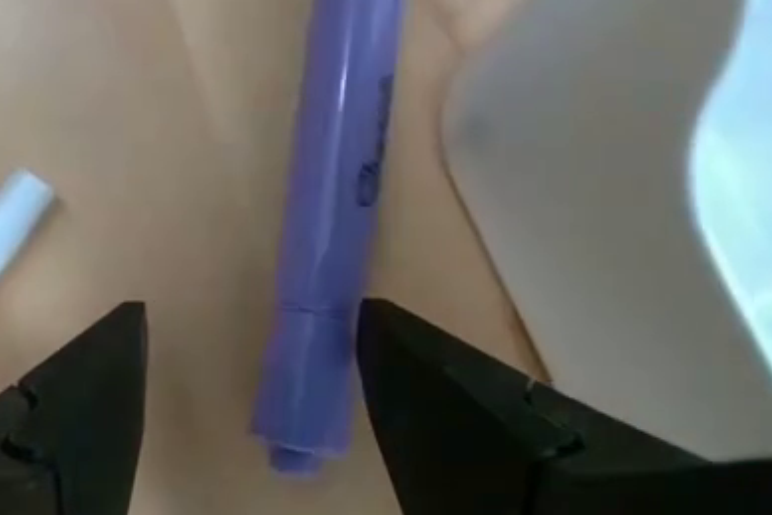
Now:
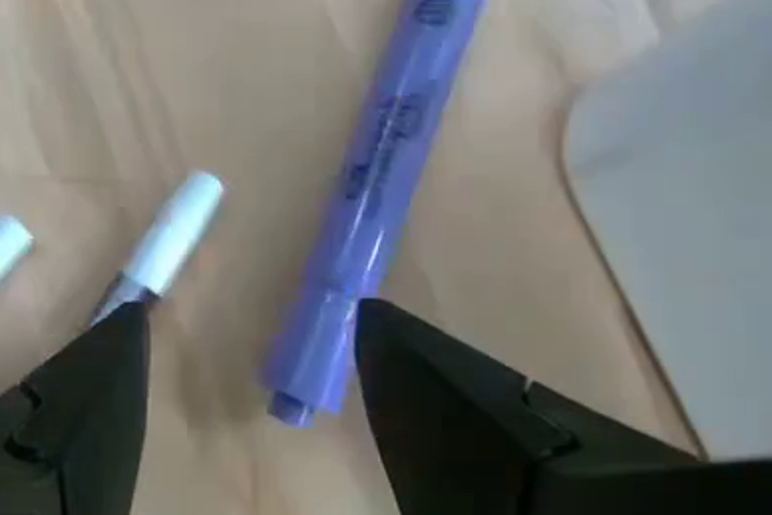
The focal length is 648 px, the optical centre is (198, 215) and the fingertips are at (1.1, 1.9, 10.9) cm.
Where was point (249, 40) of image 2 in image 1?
[64, 4]
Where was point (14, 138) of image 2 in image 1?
out of view
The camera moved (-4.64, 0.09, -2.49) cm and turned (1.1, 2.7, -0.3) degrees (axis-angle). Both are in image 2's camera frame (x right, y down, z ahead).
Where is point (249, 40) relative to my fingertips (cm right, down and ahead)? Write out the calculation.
Same point in image 1: (64, 4)
Lens distortion: small
With the camera's turn undone = (64, 4) rotated by (-1.1, -2.7, 0.3) degrees = (34, 15)
Shift in x = 34 - 249 = -215 px
Pixels from centre = 34 - 198 = -164 px
Depth = (focal length * move right - pixels from centre * move ahead) / shift = (648 * (-4.64) - (-164) * (-2.49)) / (-215) = (-3006.72 - 408.36) / (-215) = -3415.08 / (-215) = 15.9 cm
Right of the camera = (x - centre x) * depth / focal length = (249 - 198) * 15.9 / 648 = 1.3 cm
Down from the camera = (y - centre y) * depth / focal length = (40 - 215) * 15.9 / 648 = -4.3 cm
Offset = (right, down, depth) - fingertips = (1.3, -4.3, 15.9) - (1.1, 1.9, 10.9) = (0.2, -6.2, 5.0) cm
Between the fingers? no
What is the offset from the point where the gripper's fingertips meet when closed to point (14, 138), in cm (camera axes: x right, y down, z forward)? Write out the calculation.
Same point in image 1: out of view, so can't triangulate
Estimated depth: about 14.5 cm
Right of the camera = (x - centre x) * depth / focal length = (14 - 198) * 14.5 / 648 = -4.1 cm
Down from the camera = (y - centre y) * depth / focal length = (138 - 215) * 14.5 / 648 = -1.7 cm
Offset = (right, down, depth) - fingertips = (-4.1, -1.7, 14.5) - (1.1, 1.9, 10.9) = (-5.2, -3.6, 3.6) cm
Between the fingers? no
